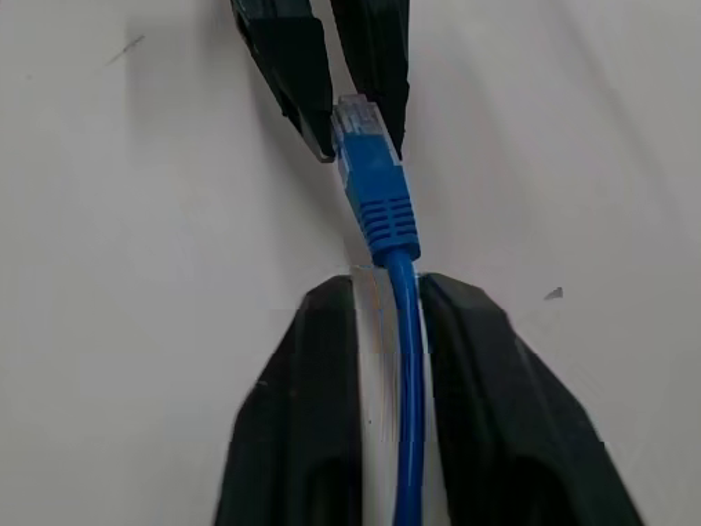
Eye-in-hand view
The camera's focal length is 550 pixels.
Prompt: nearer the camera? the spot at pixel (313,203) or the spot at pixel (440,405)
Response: spot at pixel (440,405)

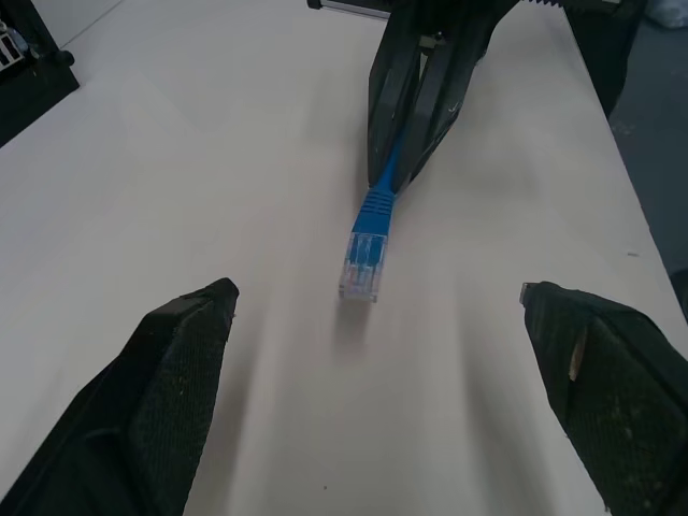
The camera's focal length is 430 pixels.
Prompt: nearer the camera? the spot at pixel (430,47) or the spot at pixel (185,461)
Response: spot at pixel (185,461)

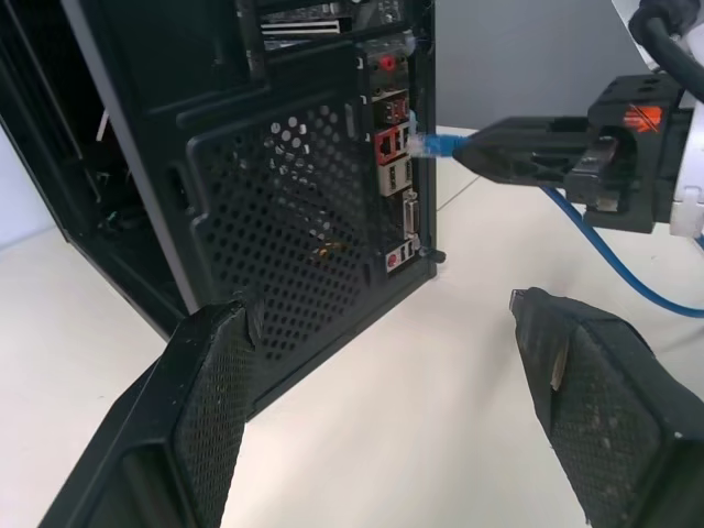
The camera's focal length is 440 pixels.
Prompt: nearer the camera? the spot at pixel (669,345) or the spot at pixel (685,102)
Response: spot at pixel (685,102)

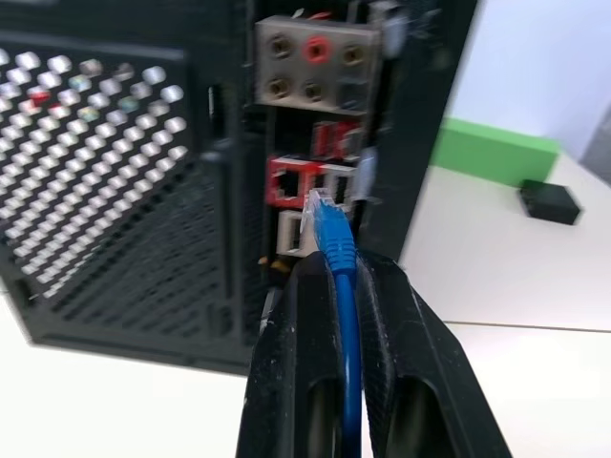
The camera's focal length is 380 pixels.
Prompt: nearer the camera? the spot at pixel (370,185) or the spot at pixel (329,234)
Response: spot at pixel (329,234)

